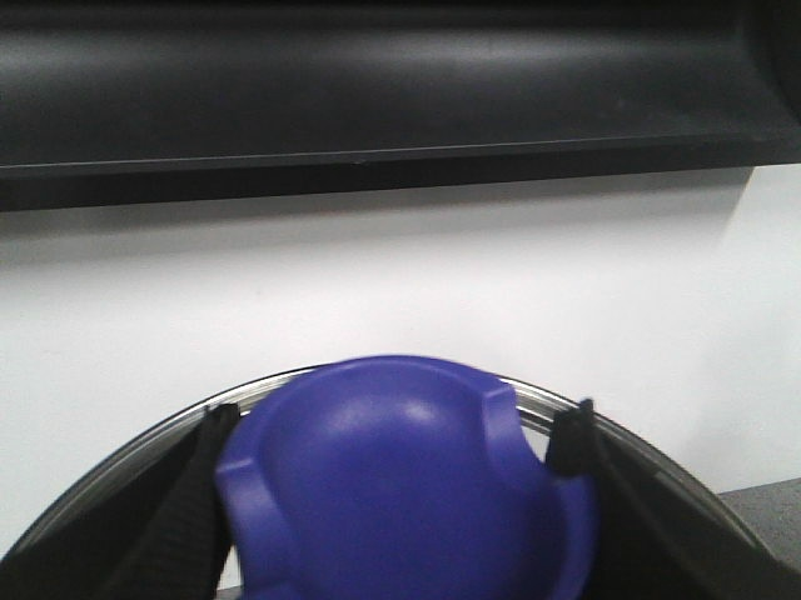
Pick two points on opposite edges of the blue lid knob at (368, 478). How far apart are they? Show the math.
Real size ≈ 5.3 cm
Edge pixels: (217, 478), (582, 478)
Size in pixels = 582 − 217 = 365 px
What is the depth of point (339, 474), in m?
0.10
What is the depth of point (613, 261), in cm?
45.4
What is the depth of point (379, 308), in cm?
42.3
